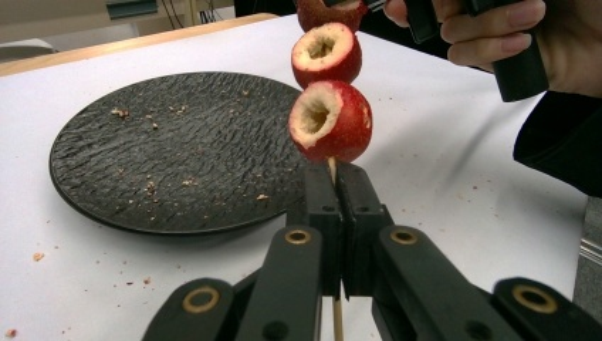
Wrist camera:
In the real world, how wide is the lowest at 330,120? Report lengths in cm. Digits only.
3.0
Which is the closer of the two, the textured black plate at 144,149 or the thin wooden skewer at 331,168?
thin wooden skewer
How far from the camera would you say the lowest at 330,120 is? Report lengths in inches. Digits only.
4.0
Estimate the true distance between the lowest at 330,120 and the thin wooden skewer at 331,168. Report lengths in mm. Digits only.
17
